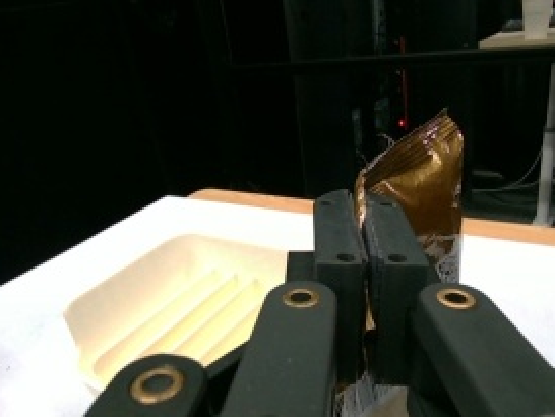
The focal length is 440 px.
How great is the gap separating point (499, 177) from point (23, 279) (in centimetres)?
197.2

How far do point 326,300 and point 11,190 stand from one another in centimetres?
130.4

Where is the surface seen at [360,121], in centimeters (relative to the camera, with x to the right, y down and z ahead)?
(37.4, -38.9, 194.7)

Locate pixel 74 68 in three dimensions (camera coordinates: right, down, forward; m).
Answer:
(-0.558, -0.387, 1.267)

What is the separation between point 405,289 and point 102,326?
324 mm

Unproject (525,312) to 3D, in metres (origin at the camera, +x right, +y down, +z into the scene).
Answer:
(0.208, 0.087, 0.352)

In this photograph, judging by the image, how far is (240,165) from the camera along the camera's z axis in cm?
167.9

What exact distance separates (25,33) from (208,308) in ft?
3.69

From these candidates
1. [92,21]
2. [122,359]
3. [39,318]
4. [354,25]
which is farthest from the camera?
[354,25]

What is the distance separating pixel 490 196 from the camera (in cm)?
194.7

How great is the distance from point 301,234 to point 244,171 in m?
1.17

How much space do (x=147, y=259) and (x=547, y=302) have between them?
343 mm

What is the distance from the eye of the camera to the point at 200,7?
55.86 inches

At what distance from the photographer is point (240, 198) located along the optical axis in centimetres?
73.8

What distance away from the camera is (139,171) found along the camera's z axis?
4.844ft

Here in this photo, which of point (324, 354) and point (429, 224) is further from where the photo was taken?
point (429, 224)

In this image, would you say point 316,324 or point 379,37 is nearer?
point 316,324

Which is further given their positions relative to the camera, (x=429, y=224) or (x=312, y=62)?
(x=312, y=62)

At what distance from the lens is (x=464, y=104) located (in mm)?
1602

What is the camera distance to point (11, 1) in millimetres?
1097

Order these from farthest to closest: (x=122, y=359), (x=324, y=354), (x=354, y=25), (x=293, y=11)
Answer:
1. (x=354, y=25)
2. (x=293, y=11)
3. (x=122, y=359)
4. (x=324, y=354)

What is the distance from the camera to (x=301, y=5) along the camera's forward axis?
1.47 metres

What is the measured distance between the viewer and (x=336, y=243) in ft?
0.29
